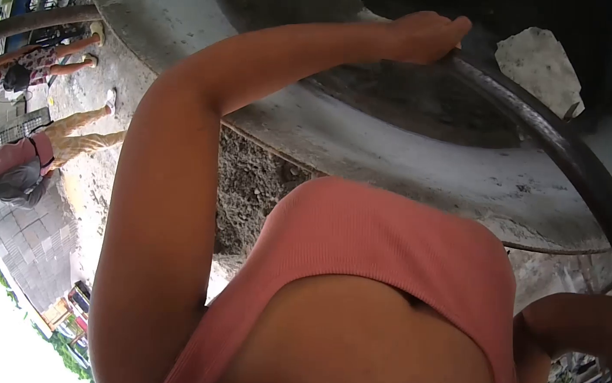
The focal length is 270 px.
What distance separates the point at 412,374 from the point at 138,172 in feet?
0.729

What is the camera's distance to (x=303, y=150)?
30.0 centimetres

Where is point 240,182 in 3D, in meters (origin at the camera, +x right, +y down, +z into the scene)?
(-0.338, -0.052, 1.363)

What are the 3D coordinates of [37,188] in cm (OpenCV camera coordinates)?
(-162.9, -9.5, 100.7)

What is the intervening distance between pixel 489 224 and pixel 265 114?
1.012ft

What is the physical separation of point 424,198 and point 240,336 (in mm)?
241

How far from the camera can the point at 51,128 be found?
3.629 feet

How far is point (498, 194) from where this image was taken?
328mm

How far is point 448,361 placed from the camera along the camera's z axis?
129mm

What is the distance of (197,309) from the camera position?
0.467ft

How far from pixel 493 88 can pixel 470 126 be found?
50.9 centimetres

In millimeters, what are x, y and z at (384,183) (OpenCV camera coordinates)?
(88, -11, 291)

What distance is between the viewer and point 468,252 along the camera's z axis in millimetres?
173

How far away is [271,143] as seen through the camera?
0.290 metres

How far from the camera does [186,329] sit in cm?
12.4

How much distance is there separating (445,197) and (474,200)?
0.160ft

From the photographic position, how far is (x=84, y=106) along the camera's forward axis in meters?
1.886
